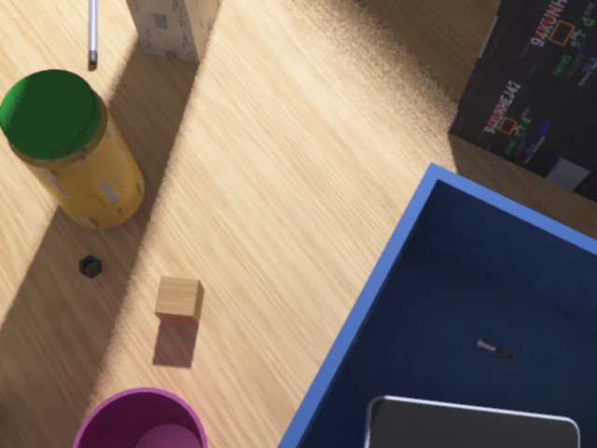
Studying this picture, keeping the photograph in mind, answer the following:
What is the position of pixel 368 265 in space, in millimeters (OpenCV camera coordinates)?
(59, 35, 538)

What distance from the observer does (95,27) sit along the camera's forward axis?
62.1 centimetres

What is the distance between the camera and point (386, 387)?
49.7 cm

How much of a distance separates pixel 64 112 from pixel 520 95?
335 millimetres

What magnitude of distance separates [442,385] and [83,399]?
0.918ft

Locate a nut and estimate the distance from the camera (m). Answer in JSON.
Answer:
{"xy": [87, 261], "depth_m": 0.534}

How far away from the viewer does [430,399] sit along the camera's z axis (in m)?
0.494

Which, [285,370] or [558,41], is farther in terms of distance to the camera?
[285,370]

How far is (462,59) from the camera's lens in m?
0.615

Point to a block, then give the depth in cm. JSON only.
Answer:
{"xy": [179, 301], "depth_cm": 49.5}

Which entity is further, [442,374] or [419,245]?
[419,245]

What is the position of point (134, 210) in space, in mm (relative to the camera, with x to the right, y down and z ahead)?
(-140, -12, 547)

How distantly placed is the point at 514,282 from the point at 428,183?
0.449 ft

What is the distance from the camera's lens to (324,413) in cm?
49.1

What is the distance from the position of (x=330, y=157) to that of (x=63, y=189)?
23.0 centimetres

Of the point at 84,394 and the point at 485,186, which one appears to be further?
the point at 485,186

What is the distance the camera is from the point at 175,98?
1.966 ft

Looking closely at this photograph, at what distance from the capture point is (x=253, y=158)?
576 millimetres

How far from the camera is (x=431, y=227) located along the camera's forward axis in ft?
1.651
